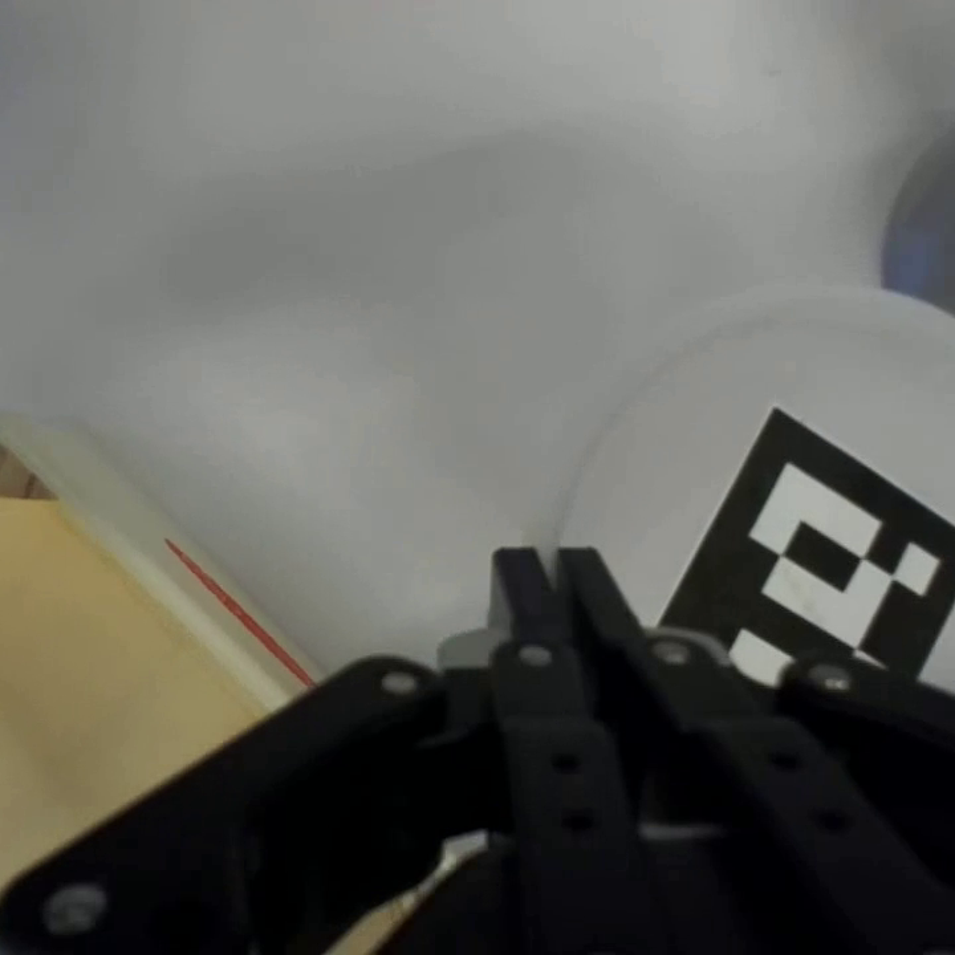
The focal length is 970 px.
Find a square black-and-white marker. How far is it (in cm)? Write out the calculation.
Location: (828, 568)
Opposite edges: (715, 516), (936, 637)
Span in the image = √((936 − 715)² + (637 − 516)²) = 252 px
Actual span ≈ 4.8 cm
Depth = focal length × actual span / span in the image = 970 × 4.8 / 252 = 18.5 cm
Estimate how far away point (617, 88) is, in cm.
25.2
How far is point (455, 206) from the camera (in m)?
0.249
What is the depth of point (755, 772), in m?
0.096
